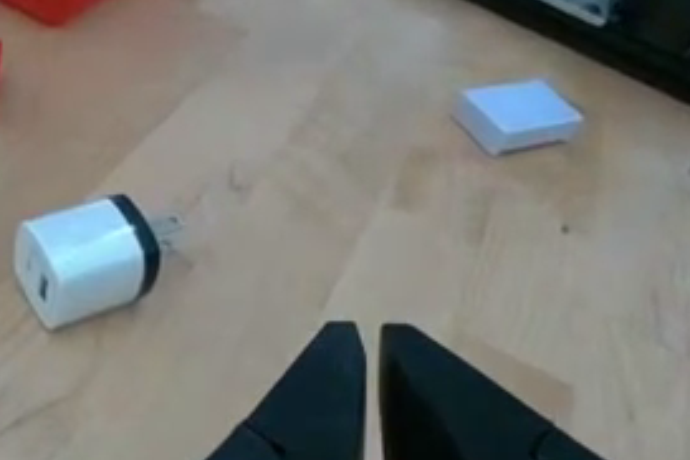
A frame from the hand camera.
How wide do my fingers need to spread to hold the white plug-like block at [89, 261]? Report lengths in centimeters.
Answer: 3 centimeters
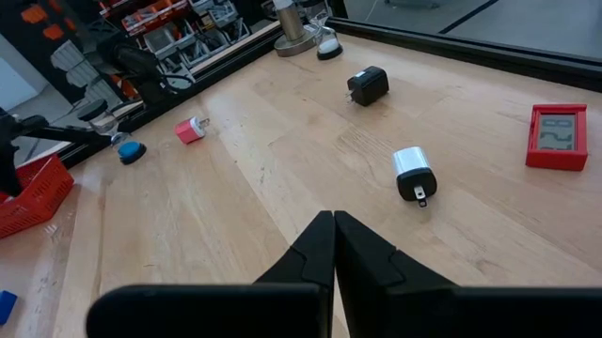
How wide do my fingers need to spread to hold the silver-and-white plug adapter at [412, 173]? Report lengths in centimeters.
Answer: 3 centimeters
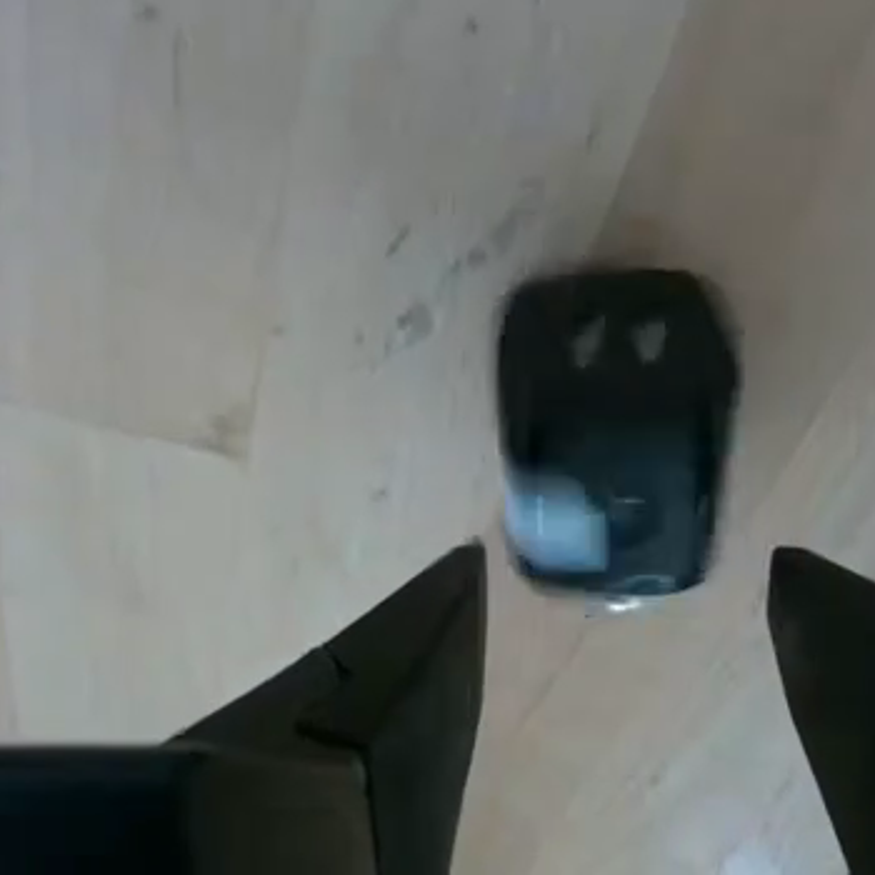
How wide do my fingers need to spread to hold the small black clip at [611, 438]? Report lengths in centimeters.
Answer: 3 centimeters
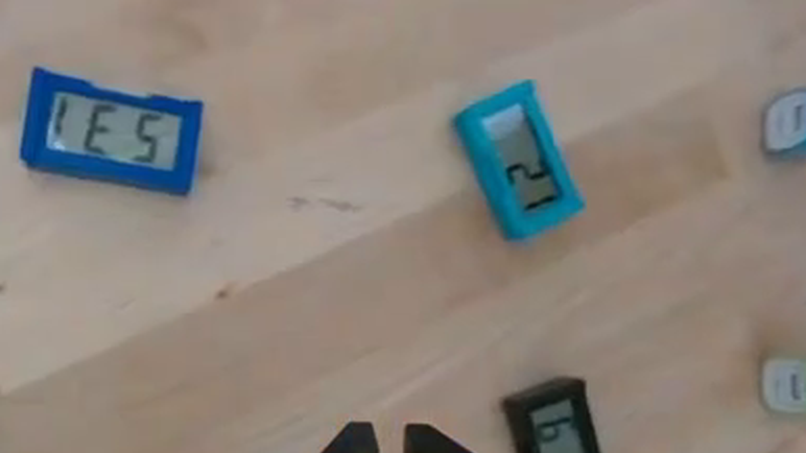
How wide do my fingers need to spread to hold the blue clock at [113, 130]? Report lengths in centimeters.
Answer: 3 centimeters
